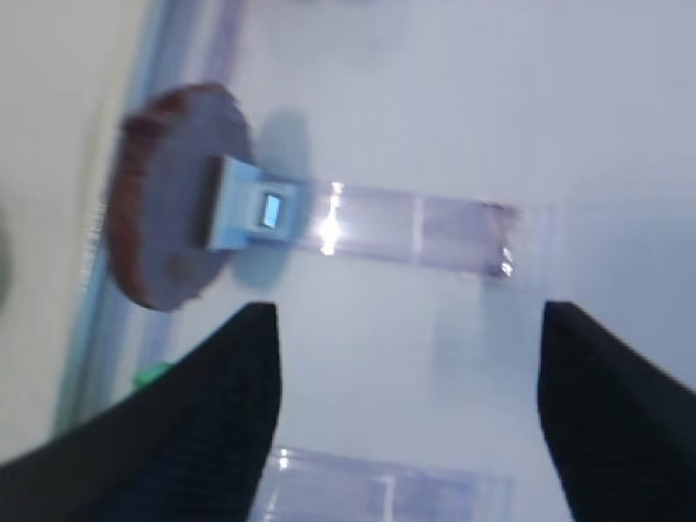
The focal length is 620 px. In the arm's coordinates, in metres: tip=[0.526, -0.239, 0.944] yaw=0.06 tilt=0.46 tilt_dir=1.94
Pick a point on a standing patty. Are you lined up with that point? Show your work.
Standing patty: pixel (172, 213)
Where the gripper would land: (458, 292)
Gap right in the picture ≈ -0.095 m
Gap up in the picture ≈ 0.031 m
Picture right, in the arm's axes = (cos(yaw), sin(yaw)) = (cos(0.06), sin(0.06)) = (0.998, 0.060)
Picture up, in the arm's axes = (-sin(yaw), cos(yaw)) = (-0.060, 0.998)
Move = gap right * picture right + gap up * picture up = -0.095 * (0.998, 0.060) + 0.031 * (-0.060, 0.998) = (-0.097, 0.025) m
Goal = tip + move = (0.526, -0.239) + (-0.097, 0.025) = (0.429, -0.214) m
Distance to move = sqrt((-0.097)^2 + 0.025^2) = 0.100 m
Lined up (within 0.02 m)? 0.100 >= 0.02, so no
